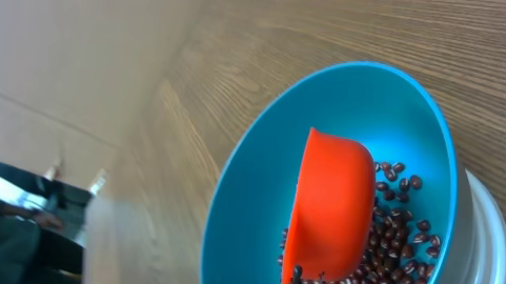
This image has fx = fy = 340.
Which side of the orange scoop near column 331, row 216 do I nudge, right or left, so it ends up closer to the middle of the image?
right

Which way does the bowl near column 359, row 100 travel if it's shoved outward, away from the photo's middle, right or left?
right

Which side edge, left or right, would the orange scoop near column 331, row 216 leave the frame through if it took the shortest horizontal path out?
right

